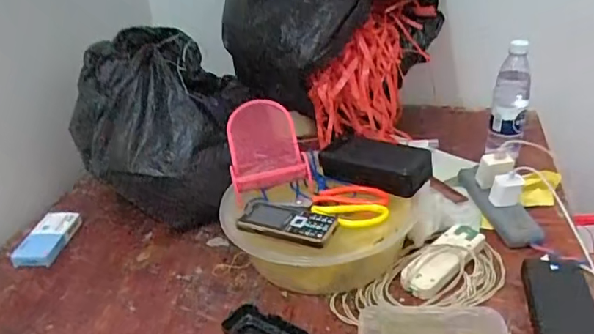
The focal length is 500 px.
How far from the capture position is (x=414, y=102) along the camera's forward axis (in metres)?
1.08

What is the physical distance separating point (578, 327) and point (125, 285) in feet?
2.09

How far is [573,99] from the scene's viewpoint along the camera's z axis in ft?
2.94

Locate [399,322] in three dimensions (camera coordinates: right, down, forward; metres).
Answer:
(0.123, 0.188, 0.606)

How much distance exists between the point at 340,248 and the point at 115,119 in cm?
42.0

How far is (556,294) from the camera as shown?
2.247 feet

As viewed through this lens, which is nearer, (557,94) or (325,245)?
(325,245)

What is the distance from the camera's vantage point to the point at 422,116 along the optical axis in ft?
3.77

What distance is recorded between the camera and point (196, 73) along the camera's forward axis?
33.18 inches

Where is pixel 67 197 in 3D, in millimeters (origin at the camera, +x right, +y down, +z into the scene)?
(-426, 57, 935)

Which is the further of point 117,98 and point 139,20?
point 139,20

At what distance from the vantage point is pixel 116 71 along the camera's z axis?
0.82 m

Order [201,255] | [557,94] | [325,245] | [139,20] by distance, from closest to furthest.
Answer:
[325,245]
[201,255]
[557,94]
[139,20]

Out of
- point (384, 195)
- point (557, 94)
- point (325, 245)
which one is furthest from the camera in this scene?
point (557, 94)

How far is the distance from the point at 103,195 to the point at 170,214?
16.0 centimetres

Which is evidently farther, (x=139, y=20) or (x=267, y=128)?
(x=139, y=20)

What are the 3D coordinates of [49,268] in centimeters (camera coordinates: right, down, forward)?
(-38.0, 15.6, 77.3)

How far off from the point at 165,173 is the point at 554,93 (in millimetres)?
680

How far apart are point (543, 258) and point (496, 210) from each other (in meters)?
0.12

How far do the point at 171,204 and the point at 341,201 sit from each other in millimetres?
286

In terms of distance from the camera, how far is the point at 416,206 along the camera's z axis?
70.4 cm

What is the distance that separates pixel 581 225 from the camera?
106.0cm

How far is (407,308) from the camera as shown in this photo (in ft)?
2.06
